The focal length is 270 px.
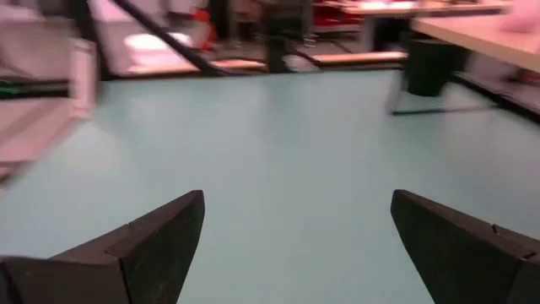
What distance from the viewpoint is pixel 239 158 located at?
0.362 metres

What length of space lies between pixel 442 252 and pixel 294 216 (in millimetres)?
202

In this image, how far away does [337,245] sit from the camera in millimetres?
246

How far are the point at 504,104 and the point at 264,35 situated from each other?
0.449 meters

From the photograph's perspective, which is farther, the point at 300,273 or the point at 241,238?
the point at 241,238

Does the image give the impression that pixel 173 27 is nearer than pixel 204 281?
No

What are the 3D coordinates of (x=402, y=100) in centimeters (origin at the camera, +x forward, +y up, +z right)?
(49.9, 9.7, 24.1)

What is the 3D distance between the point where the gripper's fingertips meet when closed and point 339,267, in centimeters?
14.9

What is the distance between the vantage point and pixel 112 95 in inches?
21.27

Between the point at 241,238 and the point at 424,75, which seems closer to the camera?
the point at 241,238

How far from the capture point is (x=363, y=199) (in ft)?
0.962

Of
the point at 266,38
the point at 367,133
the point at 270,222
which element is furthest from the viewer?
the point at 266,38

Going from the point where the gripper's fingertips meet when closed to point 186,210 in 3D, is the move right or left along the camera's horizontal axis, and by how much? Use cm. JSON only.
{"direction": "left", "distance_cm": 3.8}

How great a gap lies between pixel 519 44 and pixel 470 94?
0.309m

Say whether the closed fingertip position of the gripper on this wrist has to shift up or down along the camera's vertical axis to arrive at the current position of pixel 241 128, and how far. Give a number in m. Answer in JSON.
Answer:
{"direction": "up", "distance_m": 0.057}

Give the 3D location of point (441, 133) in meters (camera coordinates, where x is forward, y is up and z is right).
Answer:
(0.405, 0.031, 0.255)

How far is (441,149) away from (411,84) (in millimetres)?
195

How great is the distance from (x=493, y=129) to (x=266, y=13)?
43.1 cm

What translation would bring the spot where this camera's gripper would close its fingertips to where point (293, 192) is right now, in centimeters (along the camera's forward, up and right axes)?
(19.6, -2.4, 1.4)

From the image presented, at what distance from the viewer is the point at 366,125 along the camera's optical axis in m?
0.429

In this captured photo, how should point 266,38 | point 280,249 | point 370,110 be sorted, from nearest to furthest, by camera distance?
point 280,249
point 370,110
point 266,38

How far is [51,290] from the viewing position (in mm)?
42

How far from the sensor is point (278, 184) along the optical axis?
1.040ft

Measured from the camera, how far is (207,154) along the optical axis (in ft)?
1.217

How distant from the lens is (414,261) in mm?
92

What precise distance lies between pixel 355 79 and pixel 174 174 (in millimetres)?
437

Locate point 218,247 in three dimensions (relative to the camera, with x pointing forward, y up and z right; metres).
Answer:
(0.247, -0.085, -0.048)
